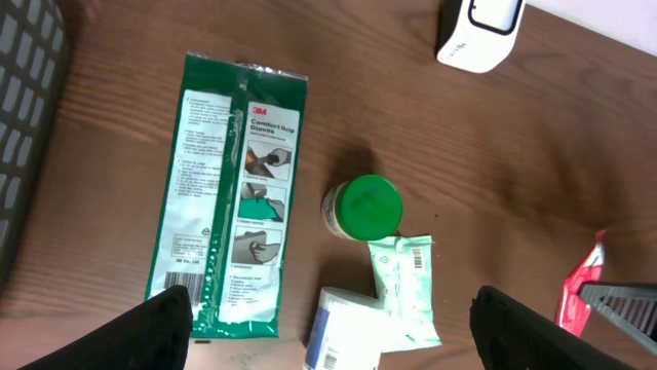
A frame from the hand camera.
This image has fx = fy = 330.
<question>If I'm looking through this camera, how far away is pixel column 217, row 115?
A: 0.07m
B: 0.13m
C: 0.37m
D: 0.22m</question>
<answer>C</answer>
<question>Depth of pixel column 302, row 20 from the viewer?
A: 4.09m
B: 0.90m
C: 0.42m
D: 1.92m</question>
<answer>C</answer>
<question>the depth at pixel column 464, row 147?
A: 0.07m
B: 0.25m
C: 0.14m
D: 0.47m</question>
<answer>D</answer>
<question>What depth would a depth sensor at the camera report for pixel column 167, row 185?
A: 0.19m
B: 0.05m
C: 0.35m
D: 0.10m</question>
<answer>C</answer>
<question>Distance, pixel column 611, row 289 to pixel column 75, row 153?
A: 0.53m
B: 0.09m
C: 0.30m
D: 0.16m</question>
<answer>A</answer>
